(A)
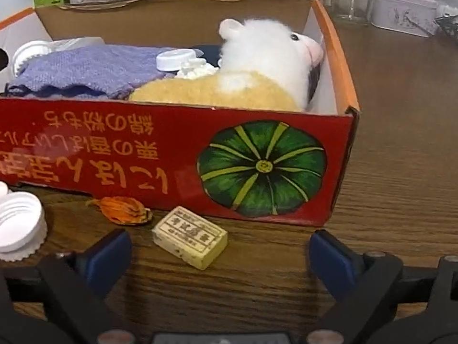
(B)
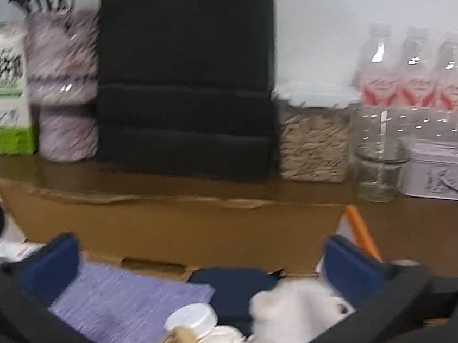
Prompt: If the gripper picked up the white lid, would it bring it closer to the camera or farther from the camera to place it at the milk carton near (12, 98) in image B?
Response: farther

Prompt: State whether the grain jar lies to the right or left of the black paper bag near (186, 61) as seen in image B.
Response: right

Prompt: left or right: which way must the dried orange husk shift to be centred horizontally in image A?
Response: right

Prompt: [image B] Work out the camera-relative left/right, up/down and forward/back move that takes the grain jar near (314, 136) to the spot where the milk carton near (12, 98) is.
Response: 47.2 cm left, 6.7 cm up and 10.9 cm forward

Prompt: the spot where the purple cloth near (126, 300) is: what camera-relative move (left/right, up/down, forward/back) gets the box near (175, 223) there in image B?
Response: 2.5 cm left, 3.2 cm down and 9.0 cm back

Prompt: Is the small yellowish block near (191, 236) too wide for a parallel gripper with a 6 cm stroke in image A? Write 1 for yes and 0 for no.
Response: 0

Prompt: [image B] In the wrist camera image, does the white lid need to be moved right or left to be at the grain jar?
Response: right

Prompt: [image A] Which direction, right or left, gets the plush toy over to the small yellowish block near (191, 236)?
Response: left

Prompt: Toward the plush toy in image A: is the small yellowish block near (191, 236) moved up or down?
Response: up

